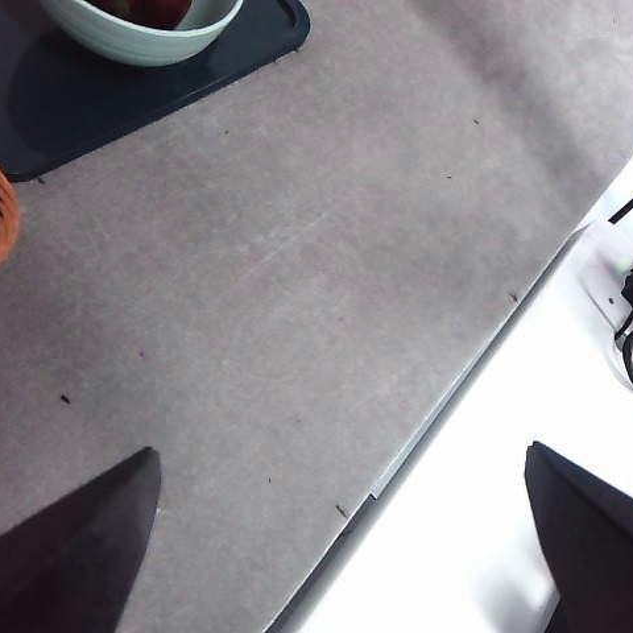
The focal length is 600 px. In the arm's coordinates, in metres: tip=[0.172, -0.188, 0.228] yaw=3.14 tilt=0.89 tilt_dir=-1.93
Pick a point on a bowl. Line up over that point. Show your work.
Bowl: pixel (139, 45)
Where the gripper would land: (181, 552)
Gap right in the picture ≈ -0.061 m
Gap up in the picture ≈ 0.250 m
Picture right, in the arm's axes = (cos(yaw), sin(yaw)) = (cos(3.14), sin(3.14)) = (-1.000, 0.002)
Picture up, in the arm's axes = (-sin(yaw), cos(yaw)) = (-0.002, -1.000)
Move = gap right × picture right + gap up × picture up = -0.061 × (-1.000, 0.002) + 0.250 × (-0.002, -1.000) = (0.060, -0.250) m
Goal = tip + move = (0.172, -0.188) + (0.060, -0.250) = (0.232, -0.438) m
Distance to move = √(0.060² + (-0.250)²) = 0.257 m
Lined up before the move (within 0.02 m)? 0.257 ≥ 0.02, so no
